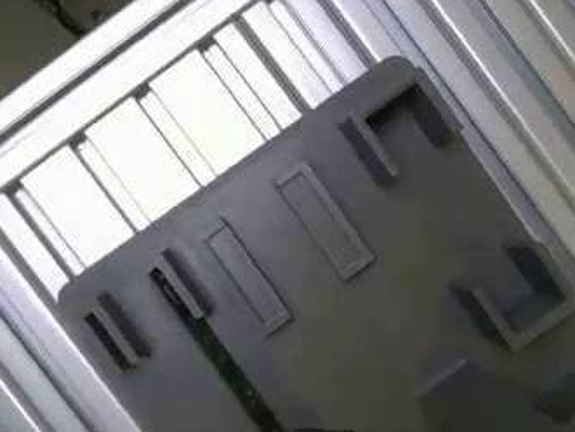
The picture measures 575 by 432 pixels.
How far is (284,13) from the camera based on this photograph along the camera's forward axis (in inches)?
13.51

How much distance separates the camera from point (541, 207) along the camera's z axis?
1.127 ft

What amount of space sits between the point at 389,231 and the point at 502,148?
72 millimetres

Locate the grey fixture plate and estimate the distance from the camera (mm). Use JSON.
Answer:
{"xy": [414, 321], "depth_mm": 332}

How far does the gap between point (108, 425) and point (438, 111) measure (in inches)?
8.54

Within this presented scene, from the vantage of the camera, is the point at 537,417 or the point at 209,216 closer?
the point at 537,417

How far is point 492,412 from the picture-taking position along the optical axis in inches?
10.19

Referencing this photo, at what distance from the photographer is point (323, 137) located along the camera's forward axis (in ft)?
1.092

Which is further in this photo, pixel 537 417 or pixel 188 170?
pixel 188 170

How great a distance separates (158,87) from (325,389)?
0.555 ft

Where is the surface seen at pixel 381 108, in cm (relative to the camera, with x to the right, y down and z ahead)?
(4.2, -4.8, 31.0)

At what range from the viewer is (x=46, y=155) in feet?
1.100

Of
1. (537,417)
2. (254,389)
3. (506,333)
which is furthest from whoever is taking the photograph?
(254,389)

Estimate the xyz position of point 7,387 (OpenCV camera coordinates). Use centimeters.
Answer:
(-13.9, 8.5, 33.2)

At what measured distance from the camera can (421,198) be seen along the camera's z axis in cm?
33.4

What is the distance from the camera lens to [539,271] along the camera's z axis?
1.016 feet

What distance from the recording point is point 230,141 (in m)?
0.338

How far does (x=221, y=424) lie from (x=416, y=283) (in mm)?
117
